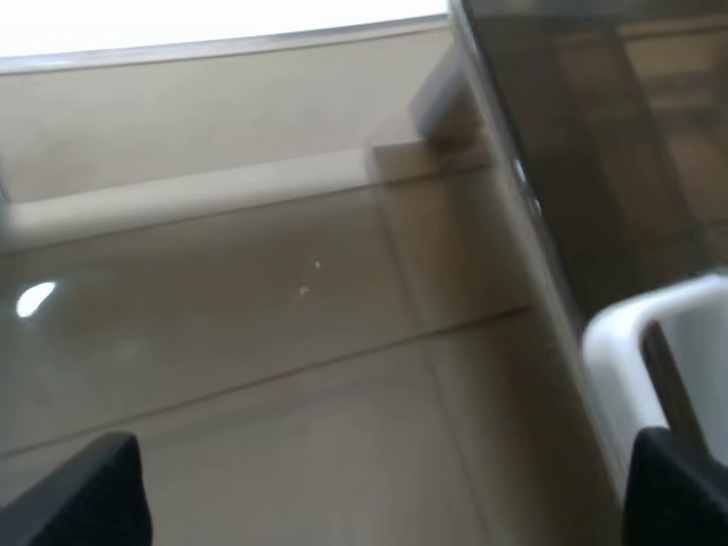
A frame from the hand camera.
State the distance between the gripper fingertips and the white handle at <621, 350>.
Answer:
~0.060 m.
